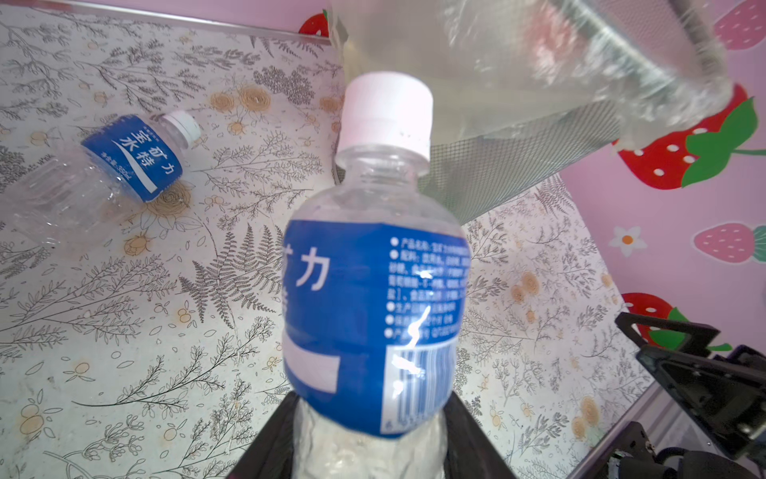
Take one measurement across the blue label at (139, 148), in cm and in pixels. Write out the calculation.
Actual span ≈ 4.6 cm
Edge pixels: (118, 172), (155, 132)
Span in the image = √((155 - 118)² + (172 - 132)²) = 54 px
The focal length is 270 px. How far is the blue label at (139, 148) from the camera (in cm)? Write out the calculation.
Distance from the camera = focal length × actual span / span in the image = 270 × 4.6 / 54 = 23.0 cm
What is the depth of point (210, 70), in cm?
35.6
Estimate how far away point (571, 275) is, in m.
0.514
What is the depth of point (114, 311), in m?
0.247
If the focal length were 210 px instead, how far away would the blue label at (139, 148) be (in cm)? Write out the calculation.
Distance from the camera = focal length × actual span / span in the image = 210 × 4.6 / 54 = 17.9 cm
